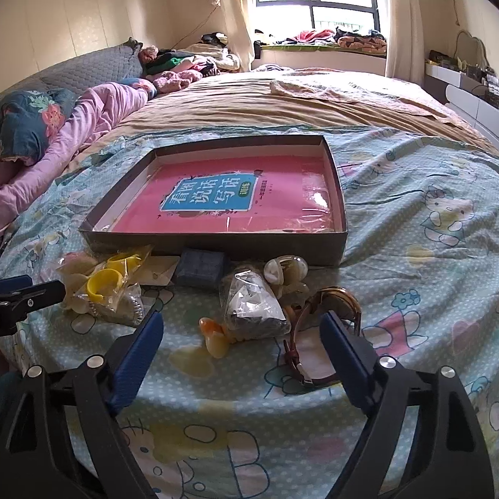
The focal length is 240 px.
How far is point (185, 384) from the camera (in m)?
0.149
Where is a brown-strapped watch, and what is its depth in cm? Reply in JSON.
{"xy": [336, 303], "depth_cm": 16.4}
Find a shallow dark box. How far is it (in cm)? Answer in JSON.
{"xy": [213, 246], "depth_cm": 21.0}
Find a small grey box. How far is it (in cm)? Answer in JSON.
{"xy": [202, 267], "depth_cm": 20.1}
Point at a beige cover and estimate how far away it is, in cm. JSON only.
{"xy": [283, 104], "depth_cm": 58.8}
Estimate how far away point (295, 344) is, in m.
0.150
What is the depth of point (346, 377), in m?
0.075
